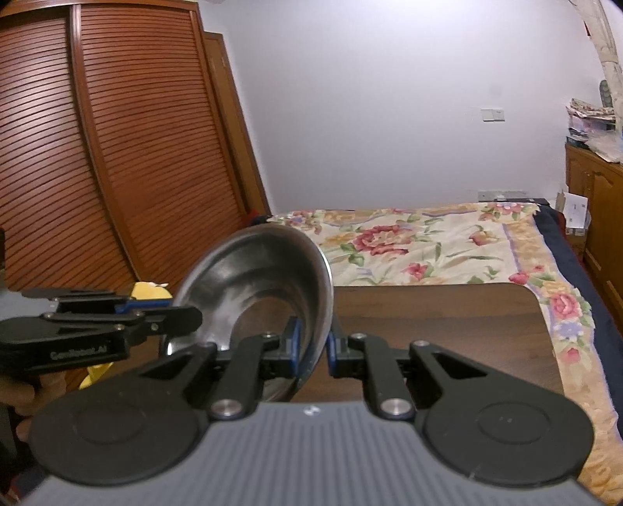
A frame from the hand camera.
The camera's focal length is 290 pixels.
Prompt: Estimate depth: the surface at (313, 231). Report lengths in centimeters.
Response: 137.8

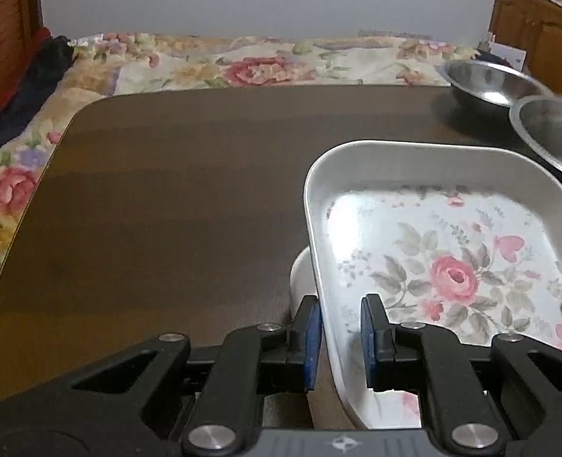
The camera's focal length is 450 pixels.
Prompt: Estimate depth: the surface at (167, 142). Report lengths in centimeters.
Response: 35.9

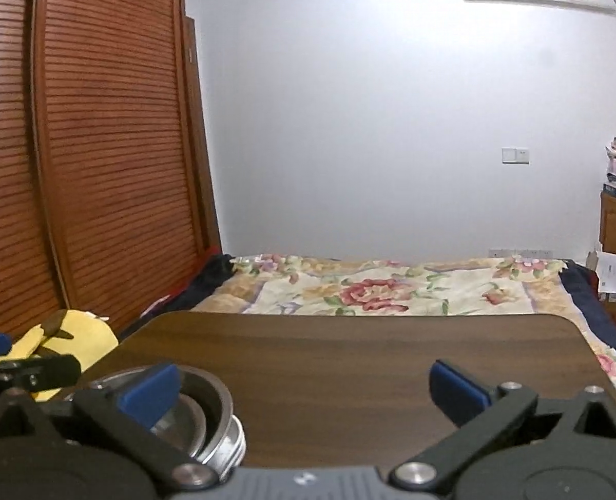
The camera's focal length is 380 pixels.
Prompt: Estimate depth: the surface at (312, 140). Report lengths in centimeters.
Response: 219.5

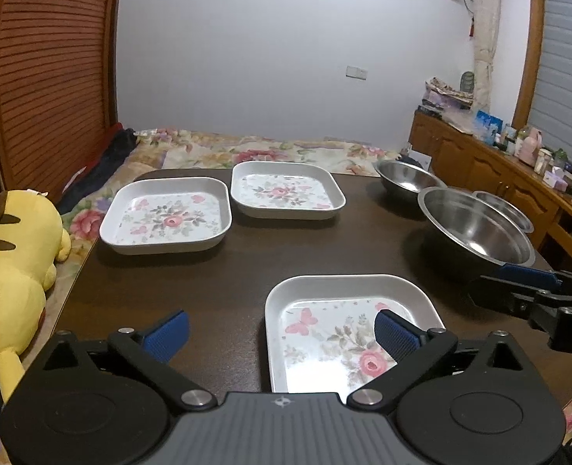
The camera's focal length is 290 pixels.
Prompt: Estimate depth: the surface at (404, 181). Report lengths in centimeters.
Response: 46.7

